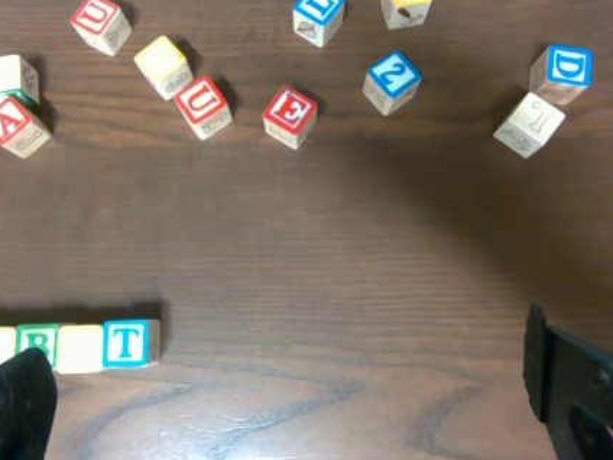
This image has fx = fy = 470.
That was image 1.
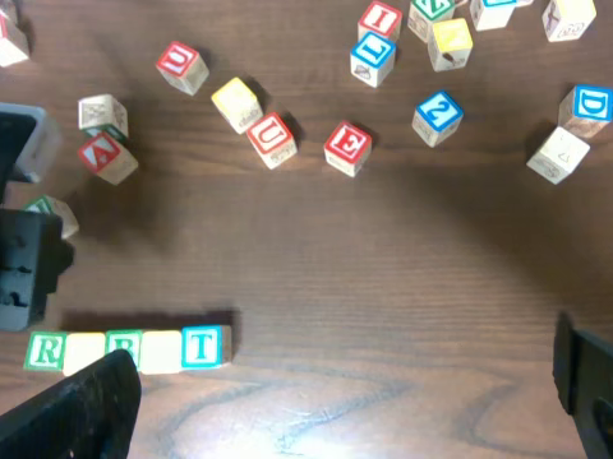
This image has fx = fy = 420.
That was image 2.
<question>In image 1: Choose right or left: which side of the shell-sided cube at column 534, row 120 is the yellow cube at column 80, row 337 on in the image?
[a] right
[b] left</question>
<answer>b</answer>
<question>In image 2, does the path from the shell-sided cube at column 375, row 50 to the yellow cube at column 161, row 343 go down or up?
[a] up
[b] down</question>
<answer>b</answer>
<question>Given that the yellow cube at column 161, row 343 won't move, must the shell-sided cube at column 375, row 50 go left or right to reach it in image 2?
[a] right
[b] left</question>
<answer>b</answer>
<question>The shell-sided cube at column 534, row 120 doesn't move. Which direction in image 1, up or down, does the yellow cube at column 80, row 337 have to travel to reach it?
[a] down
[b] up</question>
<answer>b</answer>
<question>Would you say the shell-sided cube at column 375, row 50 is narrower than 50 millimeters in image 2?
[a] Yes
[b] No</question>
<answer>a</answer>
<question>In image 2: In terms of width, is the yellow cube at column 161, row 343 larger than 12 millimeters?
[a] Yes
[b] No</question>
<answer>a</answer>
